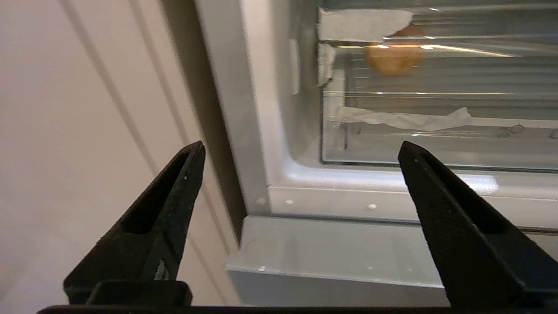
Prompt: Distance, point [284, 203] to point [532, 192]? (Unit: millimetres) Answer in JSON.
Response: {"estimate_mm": 228}

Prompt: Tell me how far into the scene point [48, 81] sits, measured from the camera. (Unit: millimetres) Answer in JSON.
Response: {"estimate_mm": 254}

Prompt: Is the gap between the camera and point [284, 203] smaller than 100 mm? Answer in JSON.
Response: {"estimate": false}

